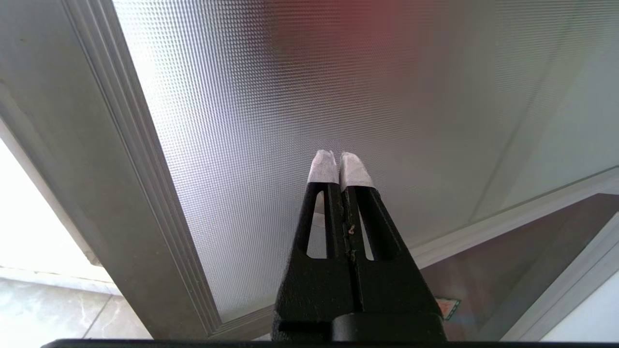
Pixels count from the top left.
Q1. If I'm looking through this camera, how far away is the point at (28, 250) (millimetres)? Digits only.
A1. 1125

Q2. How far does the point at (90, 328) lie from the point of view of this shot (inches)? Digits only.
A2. 44.5

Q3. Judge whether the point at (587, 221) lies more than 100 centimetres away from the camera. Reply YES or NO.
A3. NO

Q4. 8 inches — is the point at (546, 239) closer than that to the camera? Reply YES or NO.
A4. NO

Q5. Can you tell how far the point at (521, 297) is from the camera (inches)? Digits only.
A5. 22.7

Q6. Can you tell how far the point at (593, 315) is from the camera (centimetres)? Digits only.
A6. 52.8

